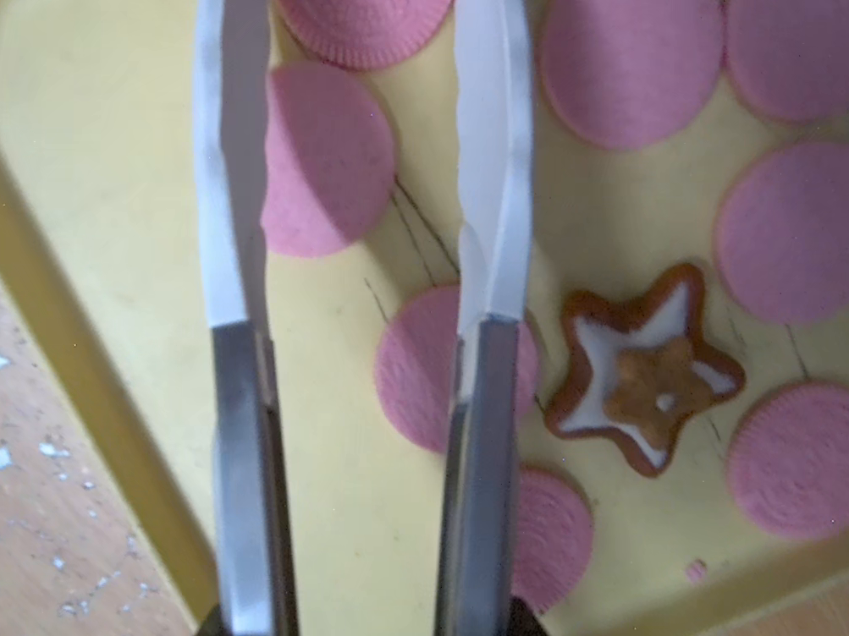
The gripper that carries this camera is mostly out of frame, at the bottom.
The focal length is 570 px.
Guess how far the yellow tray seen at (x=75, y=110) is from the lens. [millimetres] Write numbers in words. -> One hundred thirty-six millimetres
pointing at the pink cookies: required horizontal and vertical move
[millimetres] Write numbers in words. -> Sixty-four millimetres to the right / seventy-eight millimetres up
Looking down from my wrist, is the star cookie off to my left? -> No
Robot, how far forward along the gripper's axis is the star cookie from your fingertips, in millimetres? Write numbers in words. -> Fifty-three millimetres
What forward distance along the gripper's axis separates the fingertips from the pink cookies, in millimetres? Write numbers in words. -> Eighty-three millimetres
Determine whether the yellow tray is positioned to the right of the gripper in the frame. -> No
In the tool frame, where vertically is the star cookie compared with the gripper's line of pointing, in millimetres? Write numbers in words. -> Sixteen millimetres up
